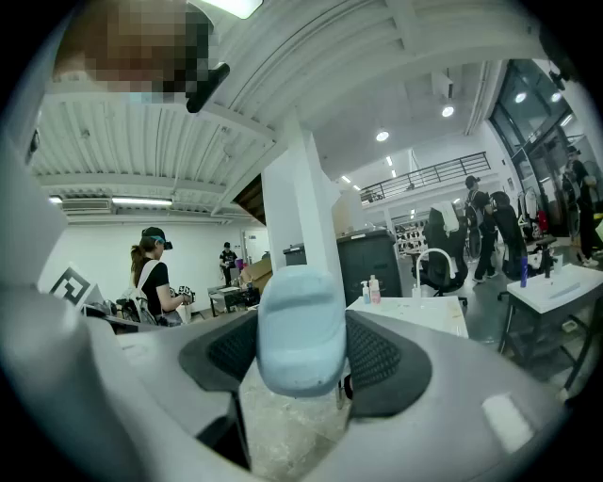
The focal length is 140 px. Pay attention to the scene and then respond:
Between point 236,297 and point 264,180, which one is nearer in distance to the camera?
point 236,297

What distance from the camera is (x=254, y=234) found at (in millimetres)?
4027

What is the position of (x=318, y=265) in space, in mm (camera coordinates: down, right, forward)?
(210, 149, 1193)

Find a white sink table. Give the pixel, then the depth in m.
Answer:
(415, 311), 0.641 m

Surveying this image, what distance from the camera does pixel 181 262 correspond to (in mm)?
2901

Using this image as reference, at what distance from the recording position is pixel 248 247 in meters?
3.887

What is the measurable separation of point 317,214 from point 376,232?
0.544 meters

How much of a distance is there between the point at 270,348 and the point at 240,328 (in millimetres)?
25

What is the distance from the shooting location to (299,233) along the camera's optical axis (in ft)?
6.236

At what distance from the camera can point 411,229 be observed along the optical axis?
16.497 feet

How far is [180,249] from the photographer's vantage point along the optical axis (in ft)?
9.656

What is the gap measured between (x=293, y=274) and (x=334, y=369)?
6.7 cm

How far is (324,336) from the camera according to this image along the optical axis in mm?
79

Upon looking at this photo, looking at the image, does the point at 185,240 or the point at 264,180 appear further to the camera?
the point at 185,240

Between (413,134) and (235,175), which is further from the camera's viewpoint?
(413,134)

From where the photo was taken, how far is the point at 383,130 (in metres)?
4.204

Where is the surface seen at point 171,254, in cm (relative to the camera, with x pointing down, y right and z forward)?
(34.8, -316.3, 276.1)

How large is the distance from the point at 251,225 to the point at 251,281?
2.544 m
